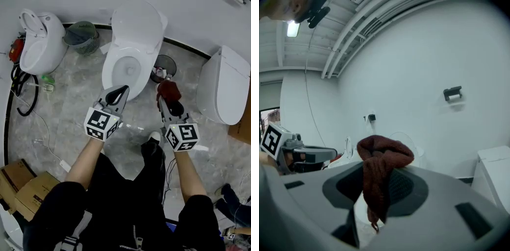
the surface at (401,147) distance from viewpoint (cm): 9.6
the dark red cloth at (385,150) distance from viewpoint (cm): 9.9
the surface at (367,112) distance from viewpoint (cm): 121.0
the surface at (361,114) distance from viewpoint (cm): 137.2
